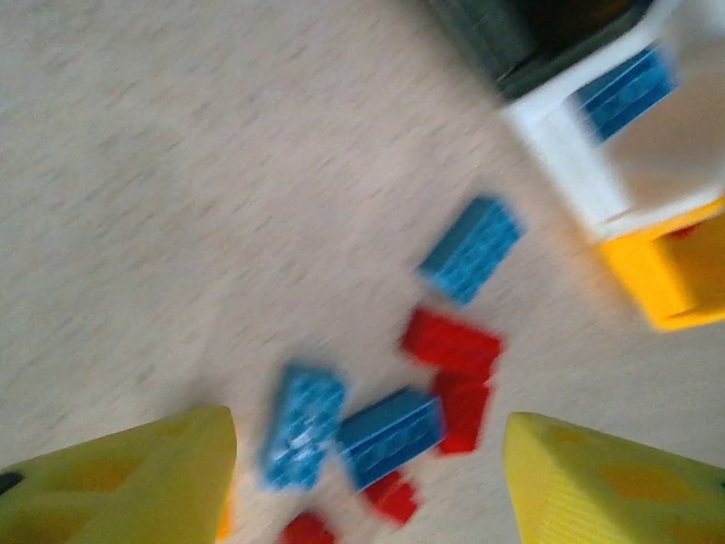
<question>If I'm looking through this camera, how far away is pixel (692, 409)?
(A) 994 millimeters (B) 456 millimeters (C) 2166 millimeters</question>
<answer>B</answer>
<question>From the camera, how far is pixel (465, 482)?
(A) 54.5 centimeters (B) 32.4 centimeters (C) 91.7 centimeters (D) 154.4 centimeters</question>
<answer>B</answer>
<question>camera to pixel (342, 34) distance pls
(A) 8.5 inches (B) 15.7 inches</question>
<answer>A</answer>
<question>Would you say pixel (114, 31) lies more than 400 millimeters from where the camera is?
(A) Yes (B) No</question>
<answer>B</answer>
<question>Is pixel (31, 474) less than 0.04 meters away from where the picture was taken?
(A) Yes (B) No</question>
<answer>B</answer>
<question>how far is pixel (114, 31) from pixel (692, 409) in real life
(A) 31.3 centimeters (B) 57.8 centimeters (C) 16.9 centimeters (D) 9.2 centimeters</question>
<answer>B</answer>
